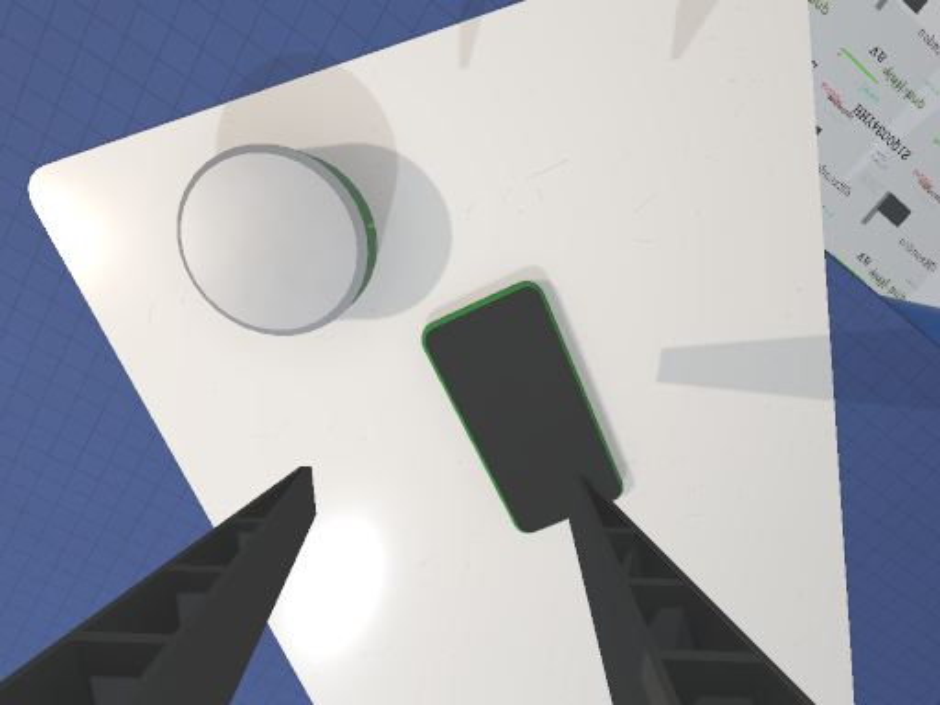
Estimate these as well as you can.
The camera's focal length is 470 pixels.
**Question:** Is the can @ (276, 239) within a radius of 90 millimetres around the gripper fingertips?
(A) No
(B) Yes
**Answer:** (A)

**Question:** wrist view, how much up or down to line the jaws with the point at (749, 0)?
(A) 174 millimetres down
(B) 174 millimetres up
**Answer:** (B)

**Question:** Could you work out how far sideways the hand must move to line up with the point at (749, 0)?
(A) 134 millimetres right
(B) 134 millimetres left
**Answer:** (A)

